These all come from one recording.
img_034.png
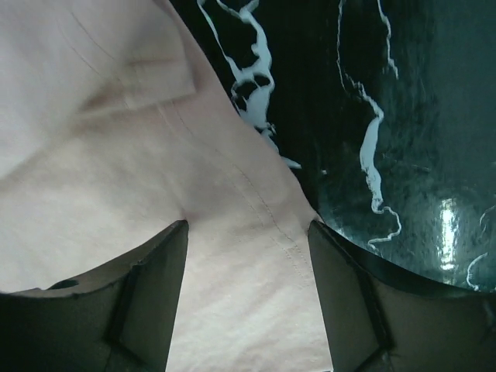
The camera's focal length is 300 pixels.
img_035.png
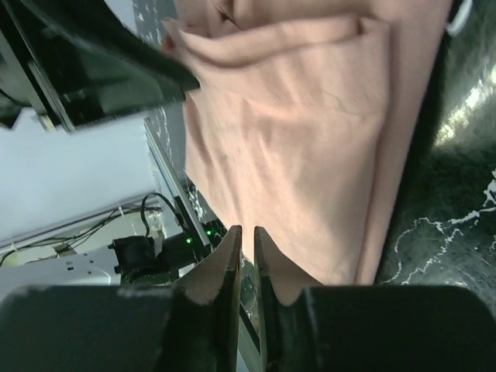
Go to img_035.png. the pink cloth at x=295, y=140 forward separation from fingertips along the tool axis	4 centimetres
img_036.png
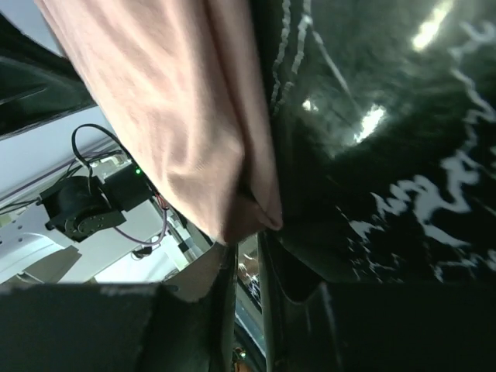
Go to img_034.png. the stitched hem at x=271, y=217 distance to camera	15 centimetres
